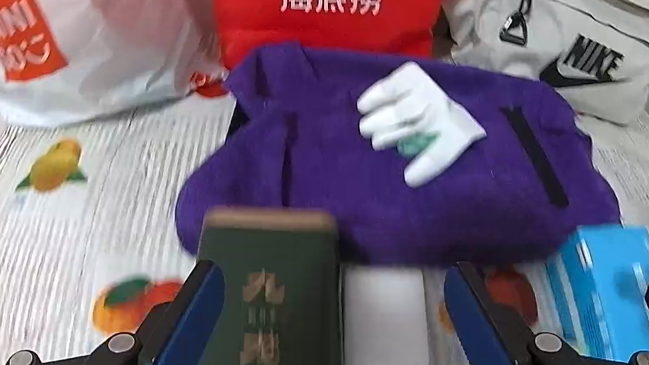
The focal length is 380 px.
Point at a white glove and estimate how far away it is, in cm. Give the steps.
Pixel: (407, 107)
Edges: (376, 82), (452, 164)
Apparent size = √((452 − 376)² + (164 − 82)²) = 112 px
Actual size ≈ 9.9 cm
Depth = focal length × actual size / apparent size = 380 × 9.9 / 112 = 33.6 cm
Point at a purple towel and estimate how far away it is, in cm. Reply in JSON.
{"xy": [512, 198], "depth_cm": 30.6}
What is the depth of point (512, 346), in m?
0.071
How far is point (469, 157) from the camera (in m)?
0.332
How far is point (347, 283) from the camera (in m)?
0.220
